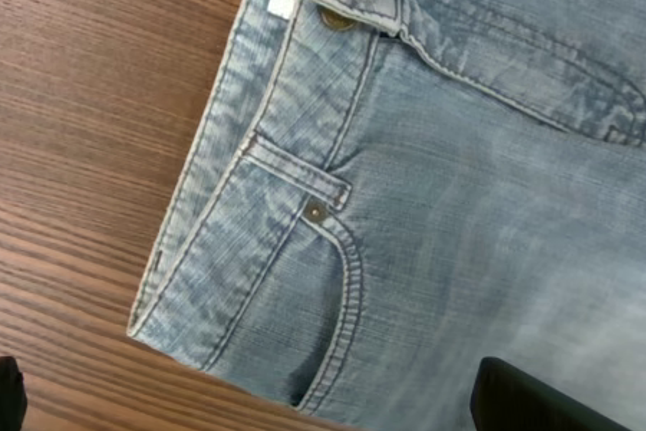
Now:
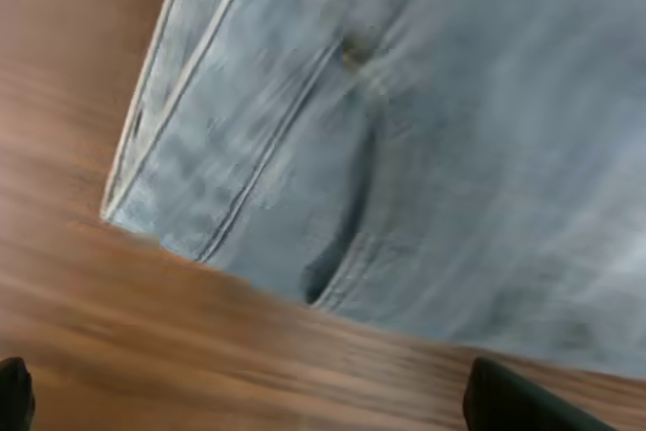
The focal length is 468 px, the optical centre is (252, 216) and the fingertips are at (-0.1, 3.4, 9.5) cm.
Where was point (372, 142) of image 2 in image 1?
[337, 273]
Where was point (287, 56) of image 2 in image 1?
[270, 214]
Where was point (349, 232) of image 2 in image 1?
[324, 344]
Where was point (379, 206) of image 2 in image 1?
[346, 323]
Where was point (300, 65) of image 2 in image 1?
[279, 220]
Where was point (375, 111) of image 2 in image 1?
[338, 250]
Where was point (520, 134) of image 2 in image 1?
[454, 264]
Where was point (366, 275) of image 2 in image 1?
[339, 380]
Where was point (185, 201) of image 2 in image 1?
[192, 322]
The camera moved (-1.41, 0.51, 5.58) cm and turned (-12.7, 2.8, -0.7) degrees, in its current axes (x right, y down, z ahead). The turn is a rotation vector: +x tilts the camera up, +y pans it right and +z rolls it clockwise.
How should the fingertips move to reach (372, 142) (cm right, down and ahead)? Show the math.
Same point in image 1: (337, 273)
Lens distortion: small
Without the rotation = (337, 273) rotated by (12.7, -2.8, 0.7) degrees = (313, 170)
Disparity in x = 313 − 372 = -59 px
Pixels from centre = 313 − 252 = 61 px
Depth = (focal length × move right − pixels from centre × move ahead) / disparity = (468 × (-1.41) − 61 × 5.58) / (-59) = (-659.88 − 340.38) / (-59) = -1000.26 / (-59) = 17.0 cm
Right of the camera = (x − centre x) × depth / focal length = (372 − 252) × 17.0 / 468 = 4.4 cm
Down from the camera = (y − centre y) × depth / focal length = (142 − 216) × 17.0 / 468 = -2.7 cm
From the fingertips = (right, down, depth) − fingertips = (4.4, -2.7, 17.0) − (-0.1, 3.4, 9.5) = (4.5, -6.1, 7.5) cm
Between the fingers? no
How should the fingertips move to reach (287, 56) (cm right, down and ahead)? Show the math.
Same point in image 1: (270, 214)
Lens distortion: small
Without the rotation = (270, 214) rotated by (12.7, -2.8, 0.7) degrees = (248, 109)
Disparity in y = 109 − 56 = 53 px
Pixels from centre = 109 − 216 = -107 px
Depth = (focal length × move down − pixels from centre × move ahead) / disparity = (468 × 0.51 − (-107) × 5.58) / 53 = (238.68 − (-597.06)) / 53 = 835.74 / 53 = 15.8 cm
Right of the camera = (x − centre x) × depth / focal length = (287 − 252) × 15.8 / 468 = 1.2 cm
Down from the camera = (y − centre y) × depth / focal length = (56 − 216) × 15.8 / 468 = -5.4 cm
From the fingertips = (right, down, depth) − fingertips = (1.2, -5.4, 15.8) − (-0.1, 3.4, 9.5) = (1.3, -8.8, 6.3) cm
Between the fingers? no
